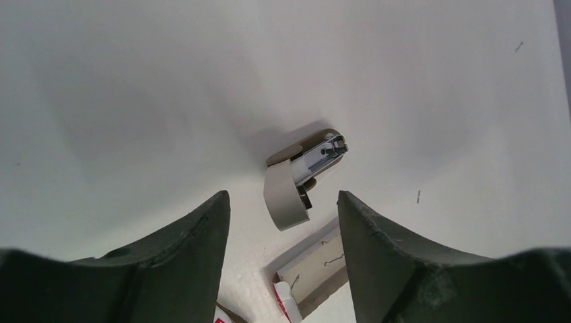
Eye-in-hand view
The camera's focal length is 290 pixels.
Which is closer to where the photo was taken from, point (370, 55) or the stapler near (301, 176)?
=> the stapler near (301, 176)
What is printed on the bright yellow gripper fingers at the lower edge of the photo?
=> The gripper fingers are black, not yellow.
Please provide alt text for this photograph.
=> A robot gripper's view of a small stapler-like object lying on a pale surface, with a partly visible box nearby.
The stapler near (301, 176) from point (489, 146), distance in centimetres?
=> approximately 26.0 cm
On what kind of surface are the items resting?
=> The items are resting on a smooth, pale grey or white surface with a few small dark marks.
